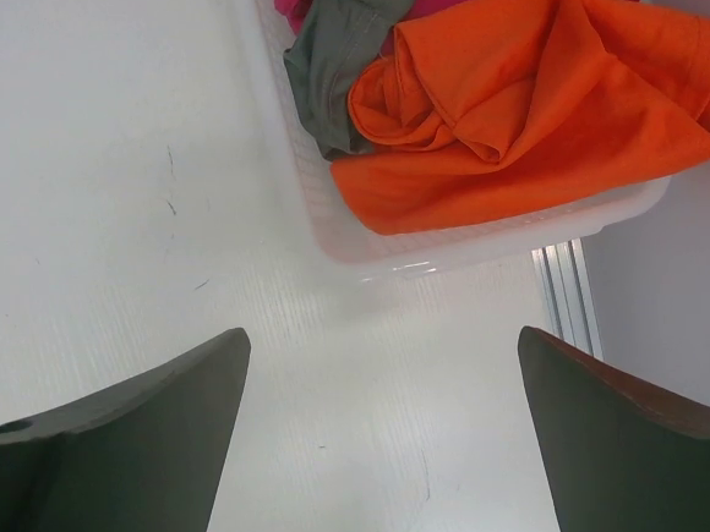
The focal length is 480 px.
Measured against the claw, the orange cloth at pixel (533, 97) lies right.
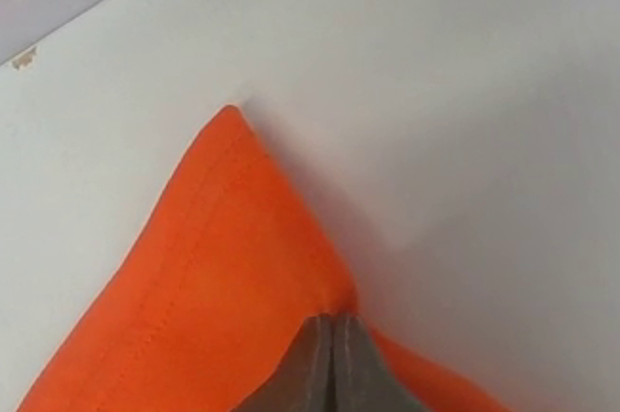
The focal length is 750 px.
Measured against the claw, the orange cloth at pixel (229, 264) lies left.
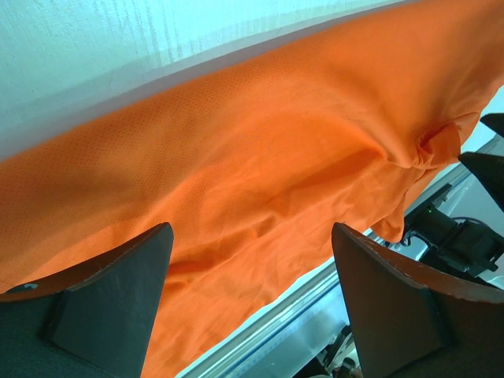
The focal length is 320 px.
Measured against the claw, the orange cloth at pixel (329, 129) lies right.
